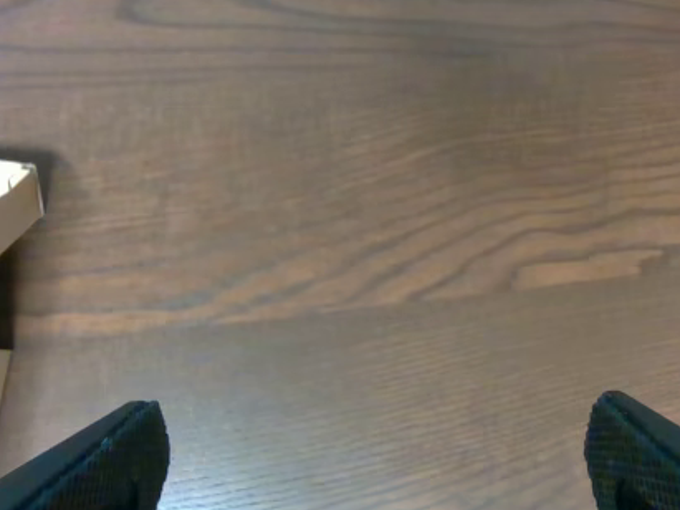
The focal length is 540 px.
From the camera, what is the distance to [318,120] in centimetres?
41.9

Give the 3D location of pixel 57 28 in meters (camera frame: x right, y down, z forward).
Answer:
(-0.224, -0.180, 0.434)

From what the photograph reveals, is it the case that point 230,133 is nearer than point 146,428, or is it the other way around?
point 146,428

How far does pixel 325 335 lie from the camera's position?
39.0 cm

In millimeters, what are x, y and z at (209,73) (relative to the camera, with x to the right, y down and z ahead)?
(-103, -143, 427)

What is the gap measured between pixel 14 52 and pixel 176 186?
0.563 ft

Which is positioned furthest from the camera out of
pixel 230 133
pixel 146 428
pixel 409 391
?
pixel 230 133

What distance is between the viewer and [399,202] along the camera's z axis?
40.7cm

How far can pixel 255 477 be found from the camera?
1.225 ft

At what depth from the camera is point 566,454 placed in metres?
0.374

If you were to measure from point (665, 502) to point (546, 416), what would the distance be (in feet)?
1.108

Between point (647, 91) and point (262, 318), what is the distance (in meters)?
0.359

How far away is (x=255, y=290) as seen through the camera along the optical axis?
15.58 inches

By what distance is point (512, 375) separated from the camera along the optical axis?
38.4cm

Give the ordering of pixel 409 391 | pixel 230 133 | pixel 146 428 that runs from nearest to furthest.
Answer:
pixel 146 428
pixel 409 391
pixel 230 133

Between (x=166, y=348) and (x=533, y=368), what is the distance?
0.264 m

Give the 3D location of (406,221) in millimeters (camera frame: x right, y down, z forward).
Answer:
(51, -26, 405)

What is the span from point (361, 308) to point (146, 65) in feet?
0.836

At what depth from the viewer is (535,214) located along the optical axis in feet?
1.328

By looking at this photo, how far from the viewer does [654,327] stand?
1.276 ft

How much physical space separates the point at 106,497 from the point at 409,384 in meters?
0.319

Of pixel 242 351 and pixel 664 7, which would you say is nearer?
pixel 242 351

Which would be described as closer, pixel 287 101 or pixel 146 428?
pixel 146 428
